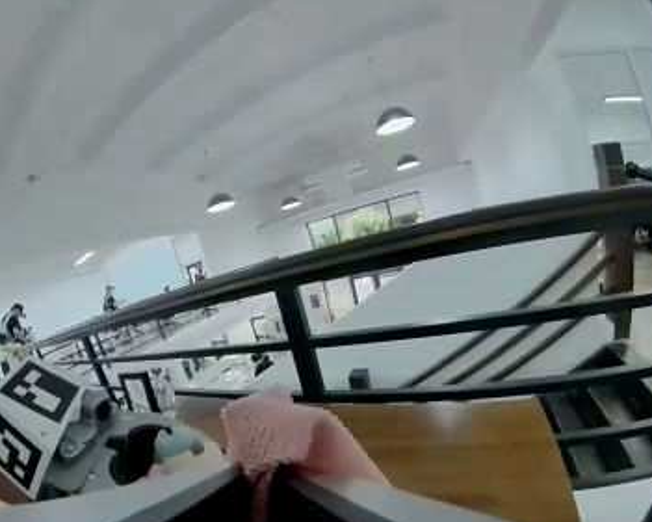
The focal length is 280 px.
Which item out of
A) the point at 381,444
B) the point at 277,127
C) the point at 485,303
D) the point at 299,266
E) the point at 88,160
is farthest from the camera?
the point at 277,127

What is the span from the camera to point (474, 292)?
1.956 metres

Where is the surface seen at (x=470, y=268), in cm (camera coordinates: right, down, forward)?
(103.7, 2.3, 200.5)

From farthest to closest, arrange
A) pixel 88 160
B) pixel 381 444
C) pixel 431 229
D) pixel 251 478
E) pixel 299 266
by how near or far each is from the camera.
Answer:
pixel 88 160 > pixel 299 266 > pixel 431 229 > pixel 381 444 > pixel 251 478

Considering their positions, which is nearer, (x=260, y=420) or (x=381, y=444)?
(x=260, y=420)

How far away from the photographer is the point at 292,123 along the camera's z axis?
513.2 centimetres

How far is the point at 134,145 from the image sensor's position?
12.988 feet

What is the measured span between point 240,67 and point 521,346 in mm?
4284

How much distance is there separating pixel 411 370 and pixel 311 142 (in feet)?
16.886

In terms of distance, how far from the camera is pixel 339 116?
5.262 metres

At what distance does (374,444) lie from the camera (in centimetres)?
37.7

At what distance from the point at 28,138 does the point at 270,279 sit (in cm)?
432.4

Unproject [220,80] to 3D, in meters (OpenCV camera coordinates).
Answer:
(-1.309, -2.540, 3.527)

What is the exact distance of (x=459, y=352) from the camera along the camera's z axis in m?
1.942

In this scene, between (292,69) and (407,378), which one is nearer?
(407,378)

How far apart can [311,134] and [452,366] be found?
505.9 centimetres

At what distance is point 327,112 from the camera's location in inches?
200.26

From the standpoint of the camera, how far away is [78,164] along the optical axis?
11.802ft

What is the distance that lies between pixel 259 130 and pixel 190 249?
319.7 centimetres

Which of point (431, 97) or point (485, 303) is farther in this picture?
point (431, 97)

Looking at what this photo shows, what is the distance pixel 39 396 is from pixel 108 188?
5.689 m

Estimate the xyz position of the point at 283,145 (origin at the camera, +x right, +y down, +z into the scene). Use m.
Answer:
(-0.806, -2.386, 5.776)

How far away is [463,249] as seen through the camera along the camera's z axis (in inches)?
23.34
